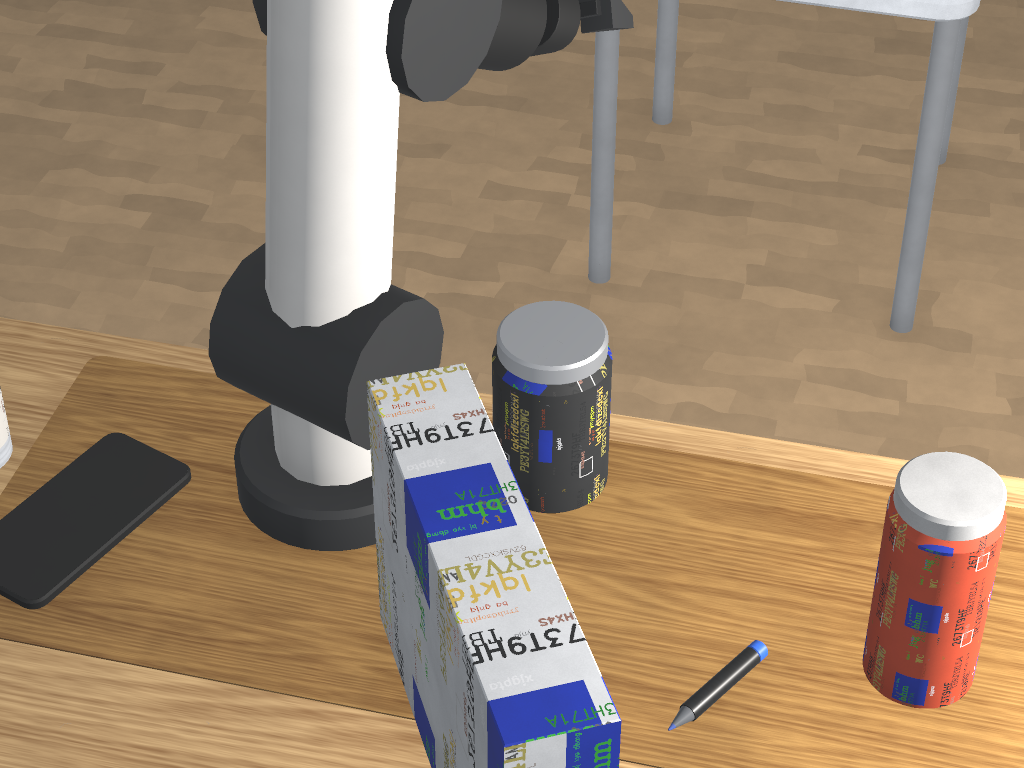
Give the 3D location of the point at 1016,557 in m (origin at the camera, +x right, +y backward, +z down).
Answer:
(0.320, -1.308, 0.110)

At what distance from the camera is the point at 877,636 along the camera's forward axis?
1194mm

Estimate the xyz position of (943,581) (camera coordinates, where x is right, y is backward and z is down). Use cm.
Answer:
(23.8, -113.7, 10.9)

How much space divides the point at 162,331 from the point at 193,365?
1.08 meters

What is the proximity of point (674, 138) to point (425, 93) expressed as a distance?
5.575 ft

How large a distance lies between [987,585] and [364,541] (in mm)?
391

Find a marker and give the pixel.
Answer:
[720,683]

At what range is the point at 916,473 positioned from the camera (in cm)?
114.3

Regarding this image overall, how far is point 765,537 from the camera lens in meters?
1.32

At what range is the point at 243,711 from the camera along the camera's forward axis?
121.2 cm

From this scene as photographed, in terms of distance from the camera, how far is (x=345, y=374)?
1.22 meters

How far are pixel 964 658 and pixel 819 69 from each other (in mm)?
1911

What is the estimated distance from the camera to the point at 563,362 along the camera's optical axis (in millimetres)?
1262

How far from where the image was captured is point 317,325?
123.0cm

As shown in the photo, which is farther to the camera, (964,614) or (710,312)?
(710,312)

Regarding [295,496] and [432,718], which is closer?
[432,718]

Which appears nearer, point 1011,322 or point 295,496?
point 295,496

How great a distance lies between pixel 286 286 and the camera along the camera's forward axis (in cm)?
122.4

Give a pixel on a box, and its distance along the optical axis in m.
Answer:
[475,590], 1.021 m
